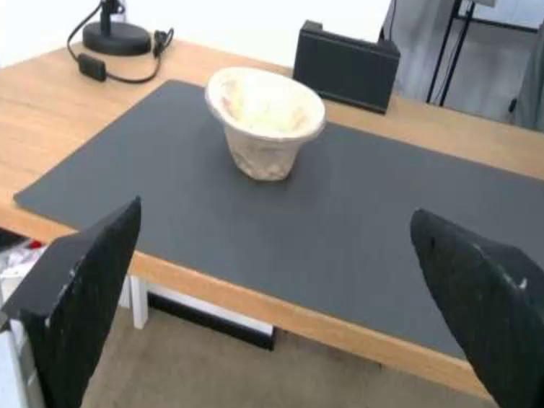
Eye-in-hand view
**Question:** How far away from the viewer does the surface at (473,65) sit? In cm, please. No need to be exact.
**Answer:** 288

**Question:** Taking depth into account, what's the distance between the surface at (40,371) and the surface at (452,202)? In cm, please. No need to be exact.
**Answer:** 55

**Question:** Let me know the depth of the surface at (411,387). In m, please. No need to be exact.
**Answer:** 1.50

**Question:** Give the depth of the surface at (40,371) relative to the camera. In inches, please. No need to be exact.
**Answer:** 3

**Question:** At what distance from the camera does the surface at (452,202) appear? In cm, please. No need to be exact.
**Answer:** 53

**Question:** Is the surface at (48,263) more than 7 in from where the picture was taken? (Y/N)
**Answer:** N

